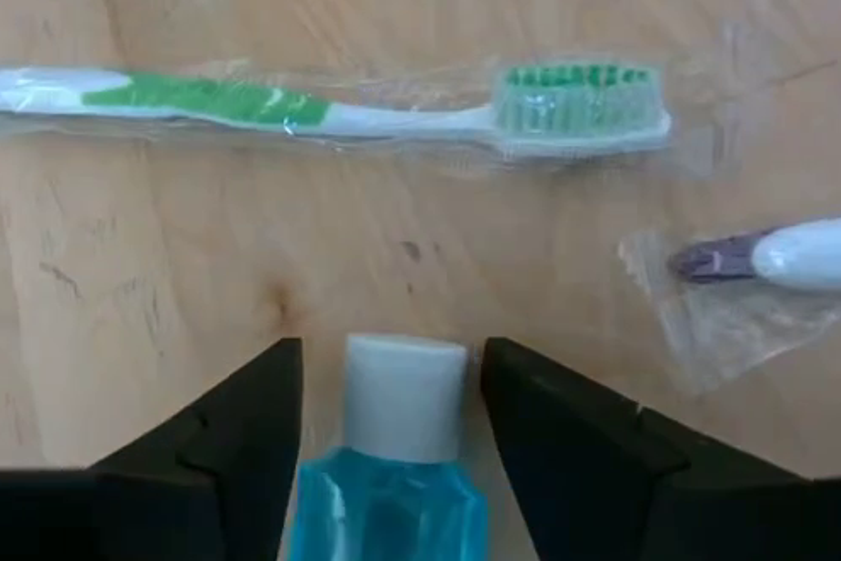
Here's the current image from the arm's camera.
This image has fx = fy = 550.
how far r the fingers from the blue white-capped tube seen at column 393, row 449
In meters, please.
0.021

